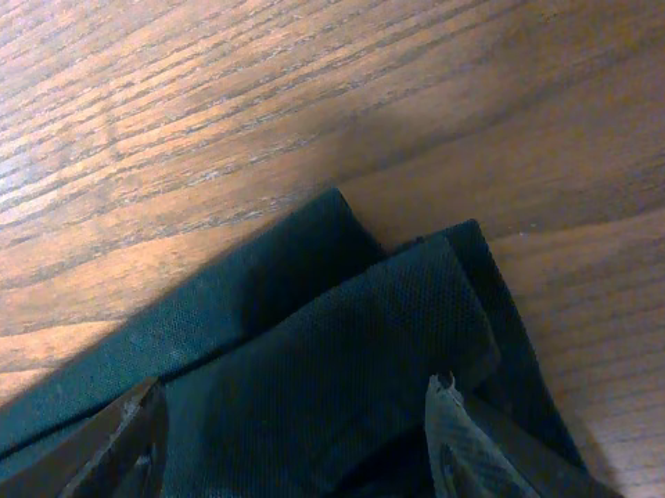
Tell me the distance from the camera to point (628,202). Answer in centimeters.

12.1

Which sits further from the lens, point (118,287) or point (207,455)?

point (118,287)

Give me the depth of point (147,46). Answer in centimeters.

15.8

I'd like the distance from the camera to point (10,443). Answer in centimeters.

15.6

Where along the depth axis is point (309,205), counting from the camera? Answer in centimeters.

13.5

